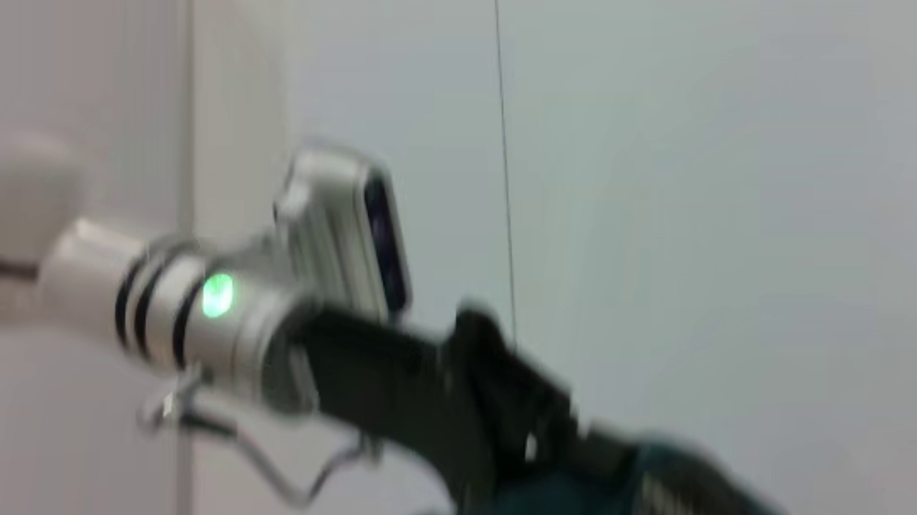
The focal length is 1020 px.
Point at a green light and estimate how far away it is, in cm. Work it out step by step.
Location: (221, 285)
Edges: (217, 275), (217, 317)
Span in the image = 317 - 275 = 42 px
True span ≈ 1.7 cm
Distance from the camera = focal length * true span / span in the image = 1020 * 1.7 / 42 = 41.3 cm
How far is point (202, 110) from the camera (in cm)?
124.3
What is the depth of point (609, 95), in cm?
65.3
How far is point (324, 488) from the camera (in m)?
0.937
